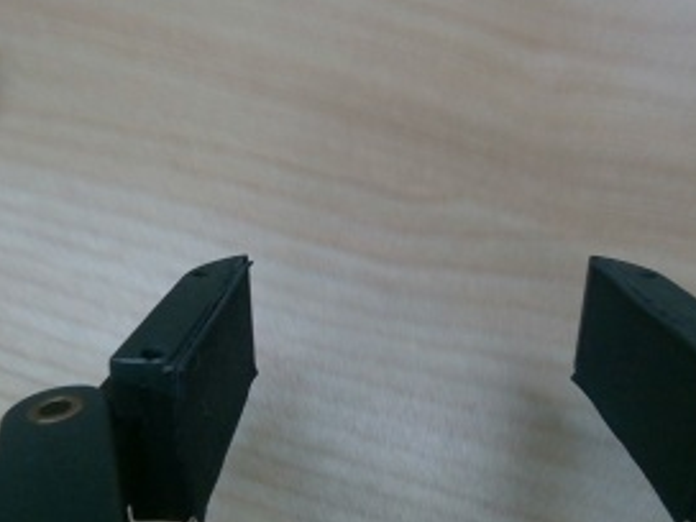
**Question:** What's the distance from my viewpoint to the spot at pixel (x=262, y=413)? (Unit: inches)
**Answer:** Approximately 4.6 in.

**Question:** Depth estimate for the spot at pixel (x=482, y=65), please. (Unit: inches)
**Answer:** Maybe 6.4 in.

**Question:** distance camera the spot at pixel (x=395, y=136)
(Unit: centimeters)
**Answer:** 15.0 cm from the camera.

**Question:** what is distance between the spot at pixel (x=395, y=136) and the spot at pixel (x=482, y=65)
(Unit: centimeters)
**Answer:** That's roughly 3.8 cm.

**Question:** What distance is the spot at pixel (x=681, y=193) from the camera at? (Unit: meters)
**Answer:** Close to 0.139 m.

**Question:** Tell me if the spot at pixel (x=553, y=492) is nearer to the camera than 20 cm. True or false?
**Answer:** true

